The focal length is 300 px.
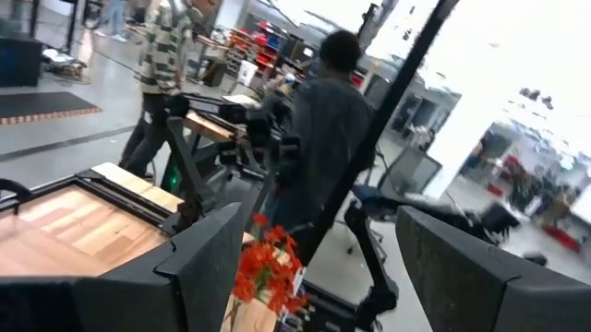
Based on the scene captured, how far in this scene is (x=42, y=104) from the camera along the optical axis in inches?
109.61

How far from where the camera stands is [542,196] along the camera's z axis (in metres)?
4.311

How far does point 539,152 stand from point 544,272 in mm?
5333

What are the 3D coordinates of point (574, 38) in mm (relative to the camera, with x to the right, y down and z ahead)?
(3412, -1601, 3647)

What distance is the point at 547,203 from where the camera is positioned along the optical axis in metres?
4.319

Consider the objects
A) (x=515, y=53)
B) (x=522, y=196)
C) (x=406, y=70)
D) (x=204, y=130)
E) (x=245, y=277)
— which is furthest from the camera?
(x=522, y=196)

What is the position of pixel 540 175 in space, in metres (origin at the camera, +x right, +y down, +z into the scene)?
(3.501, 0.106, 4.254)

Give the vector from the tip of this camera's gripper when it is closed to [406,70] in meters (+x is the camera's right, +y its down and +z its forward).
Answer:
(0.235, -0.239, 0.558)

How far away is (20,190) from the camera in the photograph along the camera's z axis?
75.4 cm

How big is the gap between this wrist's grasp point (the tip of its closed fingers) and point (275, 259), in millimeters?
493

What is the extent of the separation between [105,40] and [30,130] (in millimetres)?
3173

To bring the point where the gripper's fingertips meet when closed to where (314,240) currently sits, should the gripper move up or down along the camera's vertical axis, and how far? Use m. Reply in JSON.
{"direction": "down", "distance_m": 0.177}

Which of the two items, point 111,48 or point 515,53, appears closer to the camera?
point 515,53

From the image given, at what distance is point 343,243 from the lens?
2.967 meters

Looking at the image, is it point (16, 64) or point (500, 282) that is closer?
point (500, 282)

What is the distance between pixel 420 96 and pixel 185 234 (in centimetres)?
480.3

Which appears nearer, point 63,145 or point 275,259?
point 275,259

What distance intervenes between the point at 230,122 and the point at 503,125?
183.13 inches

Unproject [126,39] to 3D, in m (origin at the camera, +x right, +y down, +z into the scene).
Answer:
(-2.976, -2.259, 5.171)

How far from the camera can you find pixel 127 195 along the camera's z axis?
946 mm

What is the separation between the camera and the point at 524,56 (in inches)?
151.31

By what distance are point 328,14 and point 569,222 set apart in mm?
4592

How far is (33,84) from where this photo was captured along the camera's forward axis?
296.0cm

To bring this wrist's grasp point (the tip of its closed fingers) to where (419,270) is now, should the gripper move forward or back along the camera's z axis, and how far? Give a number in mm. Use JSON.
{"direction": "back", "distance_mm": 18}

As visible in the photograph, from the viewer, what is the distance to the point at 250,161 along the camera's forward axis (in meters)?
0.684

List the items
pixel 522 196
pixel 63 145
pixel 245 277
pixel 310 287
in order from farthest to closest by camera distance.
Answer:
pixel 522 196, pixel 63 145, pixel 310 287, pixel 245 277

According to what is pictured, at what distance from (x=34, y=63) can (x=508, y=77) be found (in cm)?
550.2
